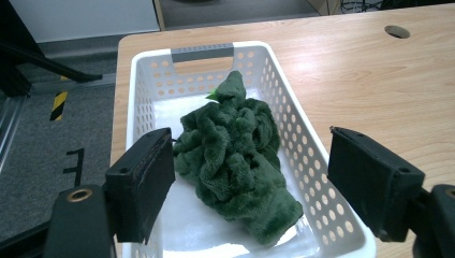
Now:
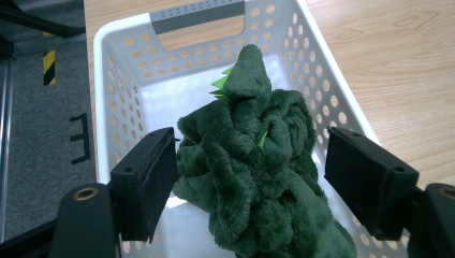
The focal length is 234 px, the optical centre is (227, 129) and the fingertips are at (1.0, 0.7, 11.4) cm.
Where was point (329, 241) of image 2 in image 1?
[281, 195]
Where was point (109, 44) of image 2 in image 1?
[141, 65]
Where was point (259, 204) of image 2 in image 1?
[231, 153]
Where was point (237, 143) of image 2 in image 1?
[221, 117]
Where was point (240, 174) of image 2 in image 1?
[221, 131]
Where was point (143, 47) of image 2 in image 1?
[162, 71]
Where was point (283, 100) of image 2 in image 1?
[254, 104]
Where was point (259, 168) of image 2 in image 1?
[232, 128]
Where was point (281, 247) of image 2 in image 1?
[246, 189]
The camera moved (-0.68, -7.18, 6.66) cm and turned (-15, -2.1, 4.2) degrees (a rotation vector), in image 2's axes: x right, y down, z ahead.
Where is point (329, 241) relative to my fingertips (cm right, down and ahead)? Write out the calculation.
Same point in image 1: (281, 195)
Lens distortion: small
Without the rotation = (281, 195) rotated by (15, 2.1, -4.2) degrees = (290, 128)
Disparity in y = 128 - 241 = -113 px
Pixels from centre = 128 - 129 = -1 px
Depth = (focal length * move down - pixels from centre * move ahead) / disparity = (234 * (-7.18) - (-1) * 6.66) / (-113) = (-1680.12 - (-6.66)) / (-113) = -1673.46 / (-113) = 14.8 cm
Right of the camera = (x - centre x) * depth / focal length = (329 - 227) * 14.8 / 234 = 6.5 cm
Down from the camera = (y - centre y) * depth / focal length = (241 - 129) * 14.8 / 234 = 7.1 cm
From the fingertips = (right, down, depth) - fingertips = (6.5, 7.1, 14.8) - (1.0, 0.7, 11.4) = (5.5, 6.4, 3.4) cm
Between the fingers? no
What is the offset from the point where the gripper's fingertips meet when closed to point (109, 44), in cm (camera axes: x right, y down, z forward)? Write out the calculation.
Same point in image 1: (141, 65)
Lens distortion: small
Without the rotation = (141, 65) rotated by (15, 2.1, -4.2) degrees = (134, 1)
Disparity in y = 1 - 44 = -43 px
Pixels from centre = 1 - 129 = -128 px
Depth = (focal length * move down - pixels from centre * move ahead) / disparity = (234 * (-7.18) - (-128) * 6.66) / (-43) = (-1680.12 - (-852.48)) / (-43) = -827.64 / (-43) = 19.2 cm
Right of the camera = (x - centre x) * depth / focal length = (109 - 227) * 19.2 / 234 = -9.7 cm
Down from the camera = (y - centre y) * depth / focal length = (44 - 129) * 19.2 / 234 = -7.0 cm
From the fingertips = (right, down, depth) - fingertips = (-9.7, -7.0, 19.2) - (1.0, 0.7, 11.4) = (-10.7, -7.7, 7.8) cm
Between the fingers? no
